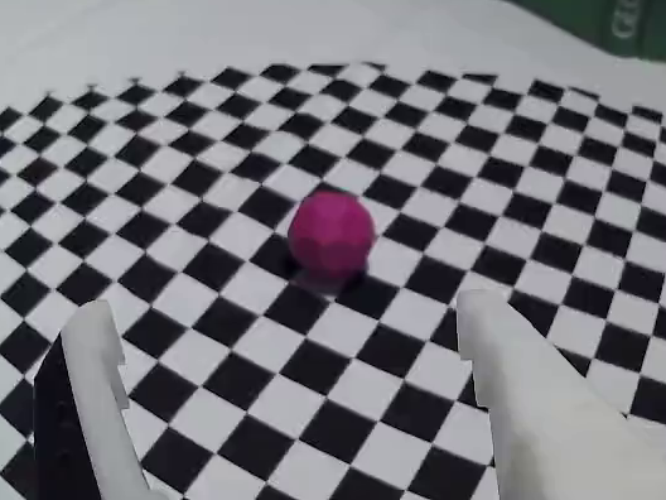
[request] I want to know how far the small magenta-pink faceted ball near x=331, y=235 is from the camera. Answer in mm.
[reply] roughly 252 mm
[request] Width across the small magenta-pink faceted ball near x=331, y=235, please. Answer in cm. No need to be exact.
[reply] roughly 3 cm
